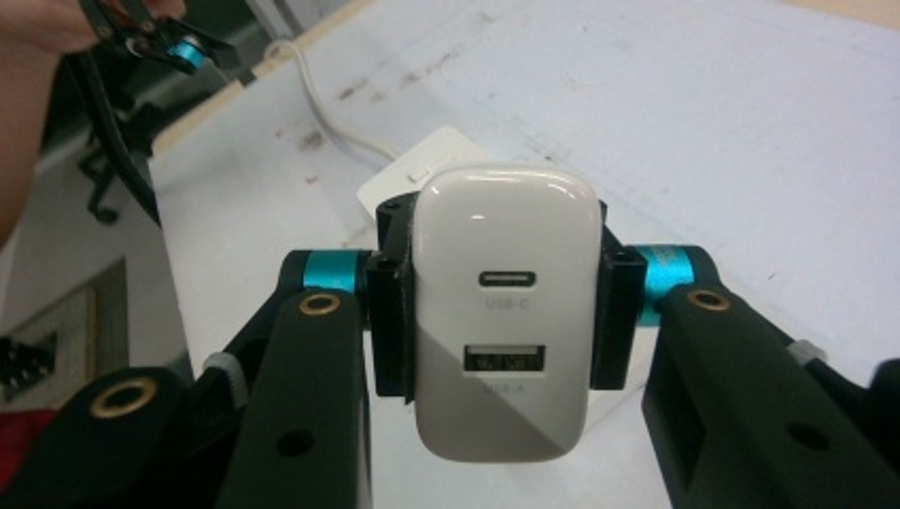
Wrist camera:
To pick up the white charger near (x=508, y=219), how wide is it across?
a) 1.3 inches b) 0.7 inches c) 0.4 inches d) 0.2 inches
a

How long does the white charger near (x=508, y=219) measure from end to end?
a) 3.4 inches b) 7.2 inches c) 2.3 inches d) 4.9 inches
c

